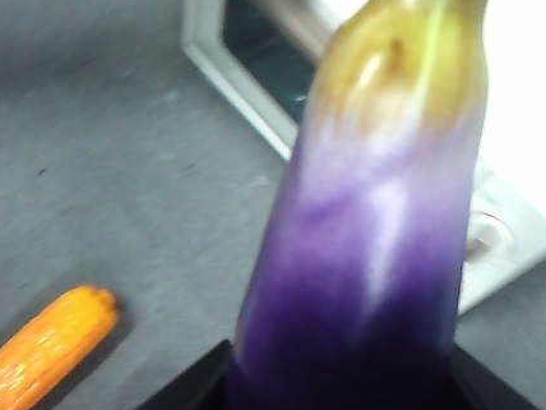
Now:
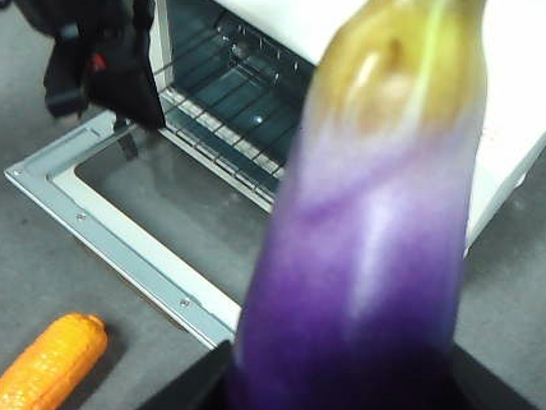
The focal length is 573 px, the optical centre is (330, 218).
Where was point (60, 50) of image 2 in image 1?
moved
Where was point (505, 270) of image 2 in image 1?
[523, 298]
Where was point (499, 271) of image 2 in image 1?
[516, 299]
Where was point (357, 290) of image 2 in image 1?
moved
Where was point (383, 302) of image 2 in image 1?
moved
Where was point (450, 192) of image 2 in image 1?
moved
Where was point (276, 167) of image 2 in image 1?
hidden
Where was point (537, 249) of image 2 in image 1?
out of view
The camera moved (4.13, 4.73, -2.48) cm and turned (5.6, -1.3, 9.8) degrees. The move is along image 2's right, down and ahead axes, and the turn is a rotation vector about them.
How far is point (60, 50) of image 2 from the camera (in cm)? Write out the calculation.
Same point in image 1: it moved, so can't triangulate
Depth by eye ≈ 37.1 cm
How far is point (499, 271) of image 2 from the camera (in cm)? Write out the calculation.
Same point in image 1: (516, 299)
Lens distortion: small
Corrected for the turn = (516, 299) rotated by (-5.6, 1.3, -9.8) degrees = (550, 323)
Parallax in y = 323 - 271 = 52 px
Pixels from centre = 323 - 218 = 105 px
Depth = (focal length * move down - pixels from centre * move ahead) / parallax = (573 * 4.73 - 105 * (-2.48)) / 52 = (2710.29 - (-260.4)) / 52 = 2970.69 / 52 = 57.1 cm
